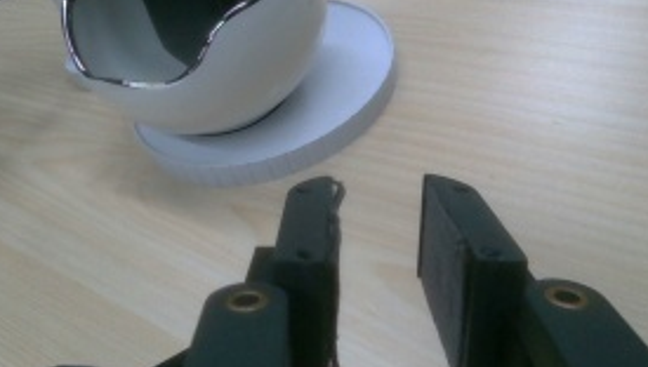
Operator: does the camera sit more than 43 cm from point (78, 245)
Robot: No
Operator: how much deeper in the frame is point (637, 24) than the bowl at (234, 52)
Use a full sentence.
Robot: Along the optical axis, point (637, 24) is offset behind the bowl at (234, 52) by 6.0 cm.
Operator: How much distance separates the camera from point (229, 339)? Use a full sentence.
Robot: The range from the camera to point (229, 339) is 6.3 cm.
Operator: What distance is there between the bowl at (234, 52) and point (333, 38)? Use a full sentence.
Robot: The segment joining the bowl at (234, 52) and point (333, 38) has a length of 11.5 cm.
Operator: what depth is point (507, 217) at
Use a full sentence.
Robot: The camera sees point (507, 217) at a depth of 21.4 cm.
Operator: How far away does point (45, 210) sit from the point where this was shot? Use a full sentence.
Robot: The distance between the lens and point (45, 210) is 29.9 cm.
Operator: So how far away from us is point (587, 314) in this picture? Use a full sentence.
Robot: The camera is separated from point (587, 314) by 6.5 cm.
